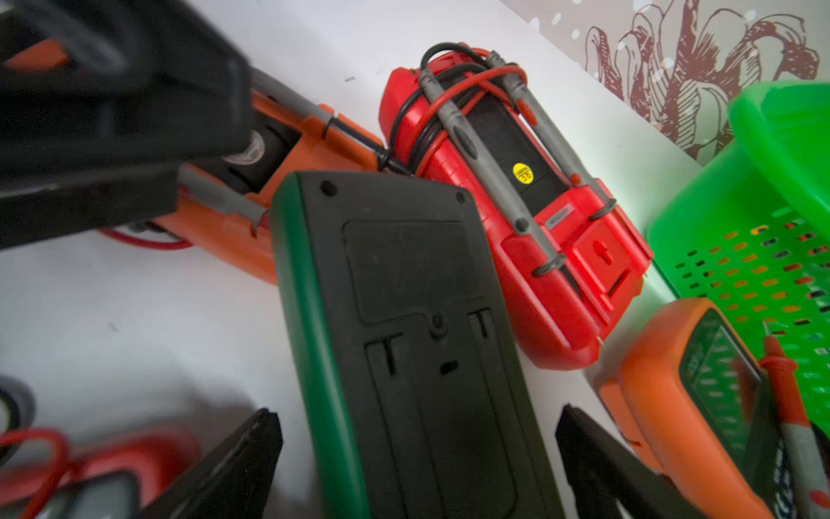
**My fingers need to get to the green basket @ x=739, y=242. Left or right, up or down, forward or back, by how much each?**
right: 18.7 cm; up: 1.9 cm; forward: 9.4 cm

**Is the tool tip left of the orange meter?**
yes

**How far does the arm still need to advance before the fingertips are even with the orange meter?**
about 2.3 cm

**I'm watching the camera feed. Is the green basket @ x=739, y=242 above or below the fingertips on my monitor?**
above

